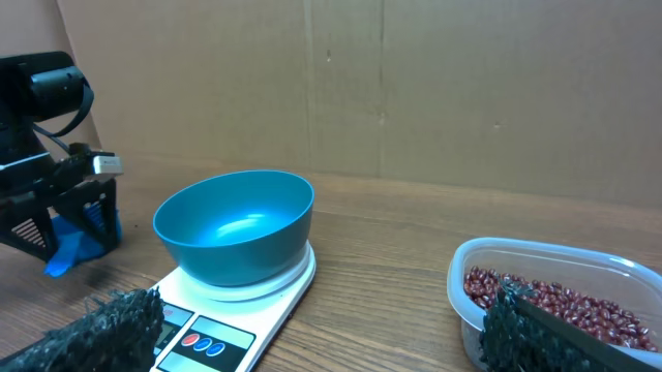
How far is point (169, 298) located from point (582, 185)? [inches] Reply in plain English.
About 24 inches apart.

Give me the range from the camera to point (582, 185). [inches] Reply in plain English.
Somewhere near 21 inches.

Is point (610, 351) farther from the camera than point (129, 75), or is it the other way around? Reply in plain English.
Point (129, 75), I'd say.

Which is the more faraway one, point (470, 148) or point (205, 157)? Reply in plain English.
Point (205, 157) sits farther back.

depth from camera for point (22, 144)
[inches] Reply in plain English.
That's 13 inches.

Say the depth of point (169, 298). [inches] Reply in plain English.
13 inches from the camera.

